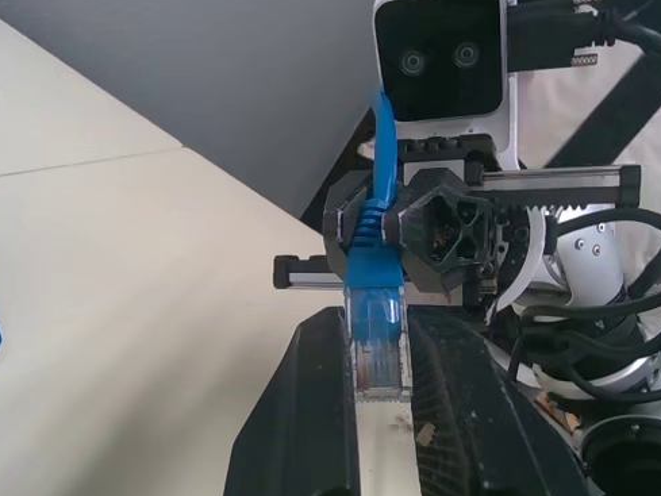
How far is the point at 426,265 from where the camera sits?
122 millimetres

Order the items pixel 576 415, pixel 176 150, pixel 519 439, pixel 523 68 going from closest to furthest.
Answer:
pixel 519 439 → pixel 523 68 → pixel 576 415 → pixel 176 150

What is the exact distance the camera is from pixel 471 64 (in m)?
0.174

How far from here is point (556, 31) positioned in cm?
16.5

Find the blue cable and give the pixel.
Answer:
(371, 273)

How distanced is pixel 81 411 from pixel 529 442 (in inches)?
10.28

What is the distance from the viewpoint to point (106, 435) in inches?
10.35

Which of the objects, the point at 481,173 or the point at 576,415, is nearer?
the point at 481,173

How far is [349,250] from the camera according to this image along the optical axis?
0.377ft

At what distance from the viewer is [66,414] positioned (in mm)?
260

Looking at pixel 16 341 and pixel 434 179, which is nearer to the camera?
pixel 434 179

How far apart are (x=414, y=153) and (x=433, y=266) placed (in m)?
0.065

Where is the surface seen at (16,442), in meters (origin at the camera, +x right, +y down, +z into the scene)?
(-0.140, 0.087, 0.233)

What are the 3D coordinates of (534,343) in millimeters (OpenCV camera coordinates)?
(117, 55, 301)

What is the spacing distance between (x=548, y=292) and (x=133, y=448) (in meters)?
0.235

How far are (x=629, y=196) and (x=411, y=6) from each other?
0.286 ft

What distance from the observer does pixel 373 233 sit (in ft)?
0.378

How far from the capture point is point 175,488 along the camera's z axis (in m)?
0.259
